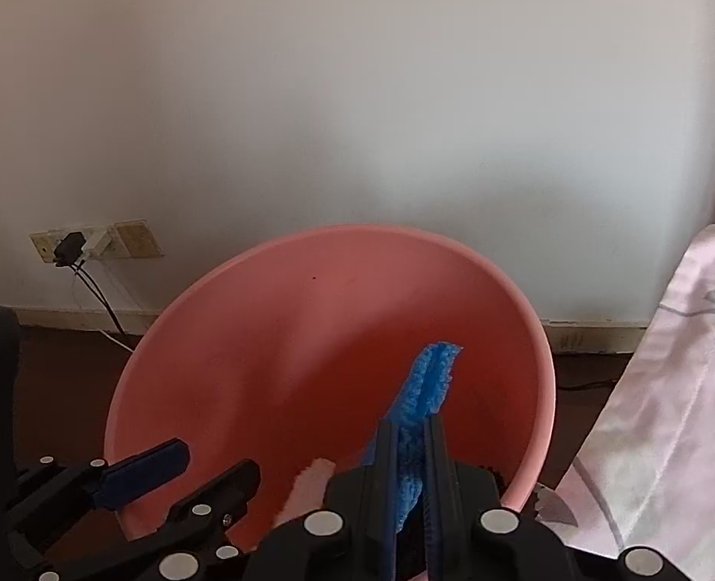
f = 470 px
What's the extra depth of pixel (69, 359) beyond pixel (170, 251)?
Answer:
about 24.5 cm
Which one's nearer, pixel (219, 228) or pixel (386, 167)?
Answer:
pixel (386, 167)
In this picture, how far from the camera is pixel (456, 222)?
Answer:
about 66.4 cm
